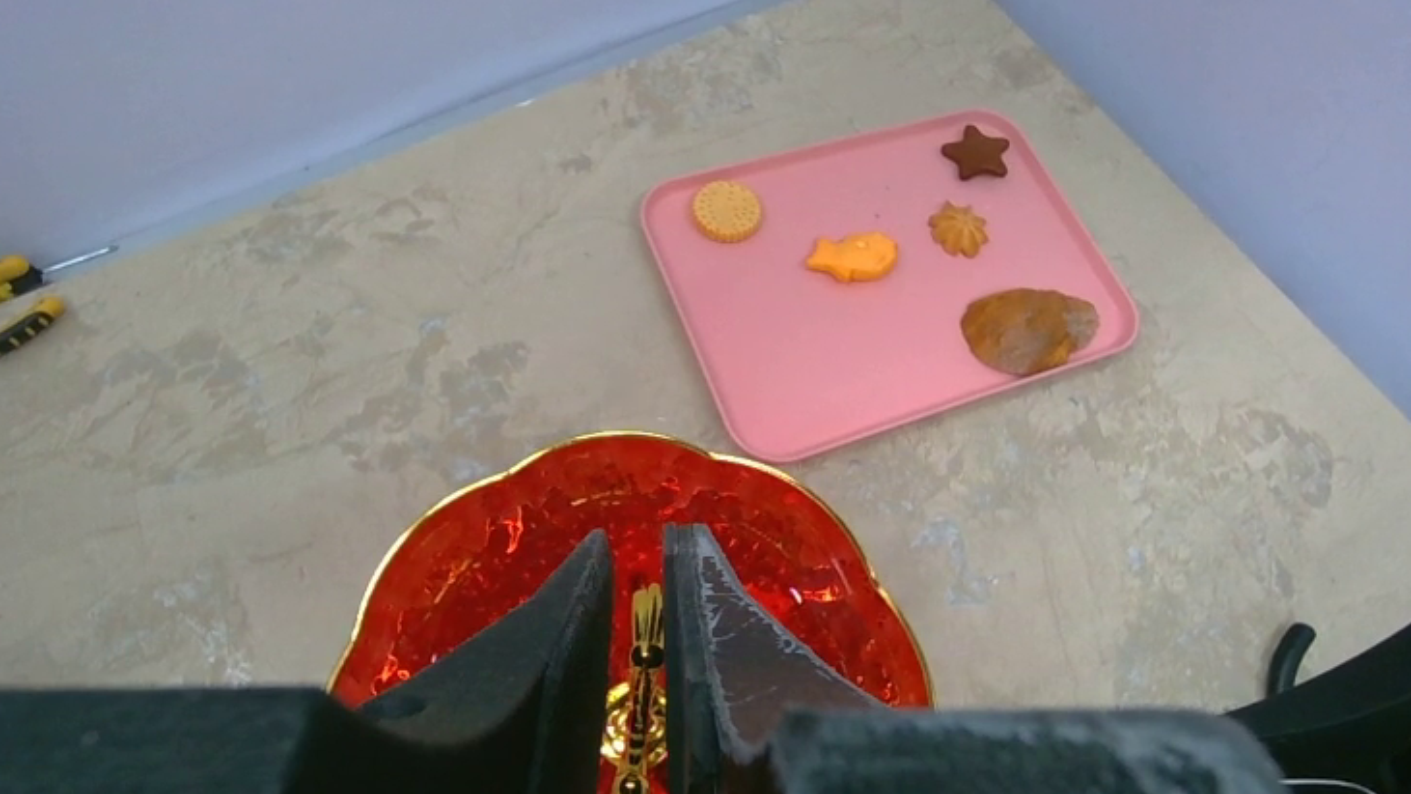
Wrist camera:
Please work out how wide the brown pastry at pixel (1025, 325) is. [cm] 5.7 centimetres.
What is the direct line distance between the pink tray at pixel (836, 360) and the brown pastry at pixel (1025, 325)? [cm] 12.8 centimetres.
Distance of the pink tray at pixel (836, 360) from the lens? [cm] 54.2 centimetres.
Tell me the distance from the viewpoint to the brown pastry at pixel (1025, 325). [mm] 546 millimetres.
